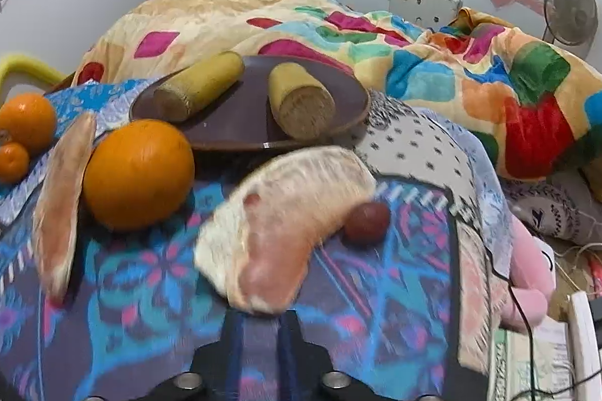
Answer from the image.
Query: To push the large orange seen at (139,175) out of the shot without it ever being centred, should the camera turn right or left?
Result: right
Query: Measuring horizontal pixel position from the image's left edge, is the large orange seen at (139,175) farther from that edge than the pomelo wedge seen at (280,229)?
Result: no
